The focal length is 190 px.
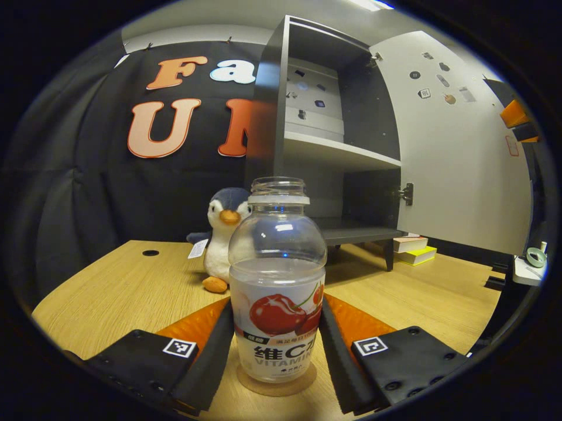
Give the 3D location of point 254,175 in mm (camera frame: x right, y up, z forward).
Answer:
(-64, 97, 449)

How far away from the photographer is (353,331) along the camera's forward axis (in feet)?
0.26

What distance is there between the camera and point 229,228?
1.181ft

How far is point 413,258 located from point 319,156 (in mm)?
489

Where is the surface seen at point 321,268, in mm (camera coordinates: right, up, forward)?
(25, -40, 108)

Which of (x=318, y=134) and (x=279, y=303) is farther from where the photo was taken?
(x=318, y=134)

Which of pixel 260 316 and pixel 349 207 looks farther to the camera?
pixel 349 207

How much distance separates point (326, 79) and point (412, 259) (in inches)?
36.24

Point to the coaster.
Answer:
(276,386)

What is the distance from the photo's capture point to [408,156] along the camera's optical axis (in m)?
0.40

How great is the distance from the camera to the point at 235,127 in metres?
0.67

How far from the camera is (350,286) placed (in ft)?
1.32

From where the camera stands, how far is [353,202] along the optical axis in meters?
0.63

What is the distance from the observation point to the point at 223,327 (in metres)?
0.09

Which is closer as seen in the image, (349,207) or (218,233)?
(218,233)

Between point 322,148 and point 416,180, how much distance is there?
0.26 metres

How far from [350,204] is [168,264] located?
0.64m

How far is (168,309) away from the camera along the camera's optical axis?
0.25 m
